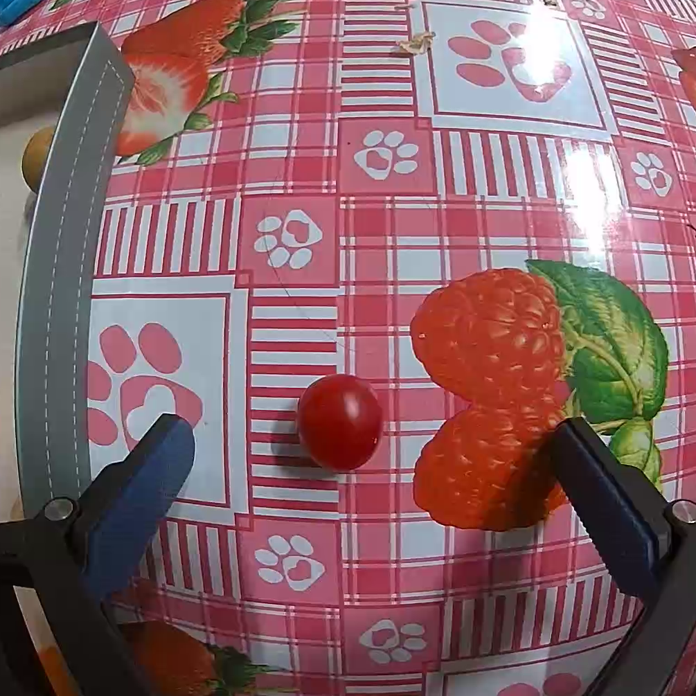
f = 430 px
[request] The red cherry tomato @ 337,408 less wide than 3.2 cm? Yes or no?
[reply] Yes
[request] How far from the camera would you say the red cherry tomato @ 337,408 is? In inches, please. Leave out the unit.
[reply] 3.8
